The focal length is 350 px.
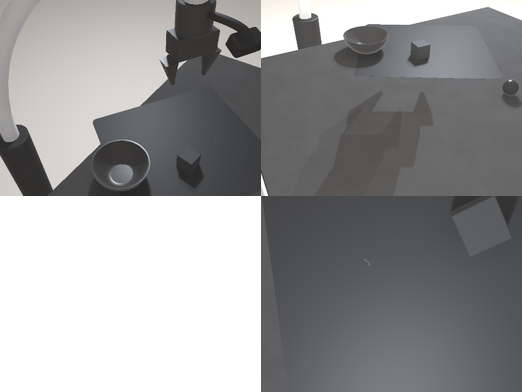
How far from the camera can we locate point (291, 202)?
356 mm

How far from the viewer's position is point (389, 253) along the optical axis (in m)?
0.357

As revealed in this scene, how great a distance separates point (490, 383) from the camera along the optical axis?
0.388 metres

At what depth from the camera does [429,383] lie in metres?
0.399

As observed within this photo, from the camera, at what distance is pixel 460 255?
0.347 meters

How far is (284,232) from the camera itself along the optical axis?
367mm
